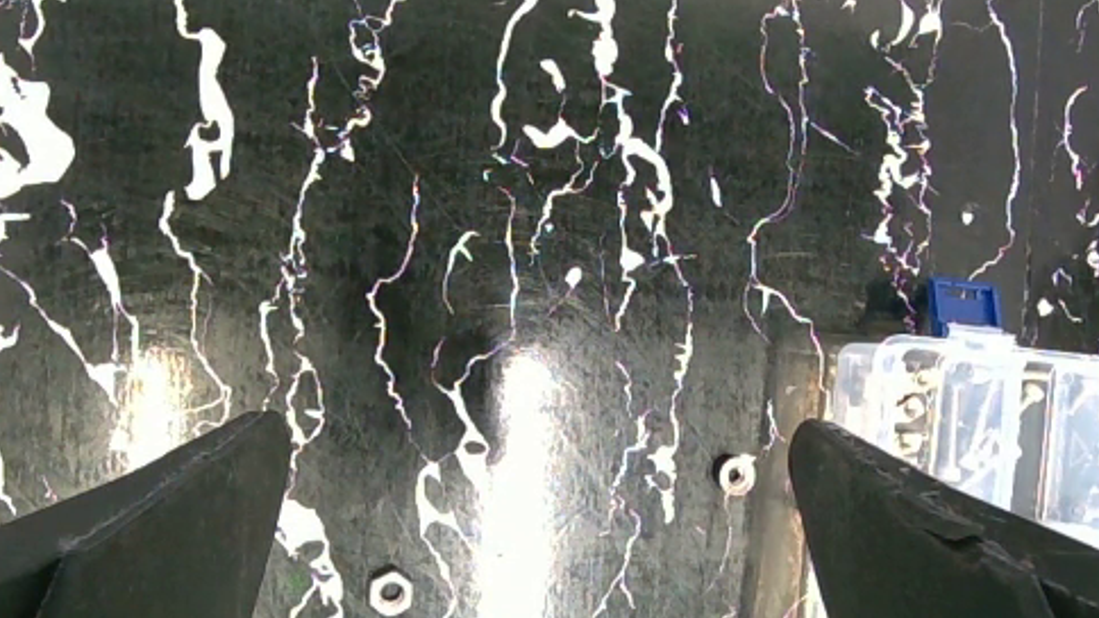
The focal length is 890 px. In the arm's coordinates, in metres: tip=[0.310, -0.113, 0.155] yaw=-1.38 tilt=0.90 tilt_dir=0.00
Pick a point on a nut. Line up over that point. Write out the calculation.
Nut: at (389, 585)
Where the gripper would land: (441, 390)
Gap right in the image ≈ -0.015 m
Gap up in the image ≈ -0.063 m
Image right, in the arm's axes = (cos(yaw), sin(yaw)) = (cos(-1.38), sin(-1.38)) = (0.190, -0.982)
Image up, in the arm's axes = (-sin(yaw), cos(yaw)) = (0.982, 0.190)
Move = gap right · image right + gap up · image up = -0.015 · (0.190, -0.982) + (-0.063) · (0.982, 0.190) = (-0.065, 0.003) m
Goal = tip + move = (0.310, -0.113) + (-0.065, 0.003) = (0.245, -0.110) m
Length of the move = √((-0.065)² + 0.003²) = 0.065 m
Already lined up (within 0.02 m)? 0.065 ≥ 0.02, so no
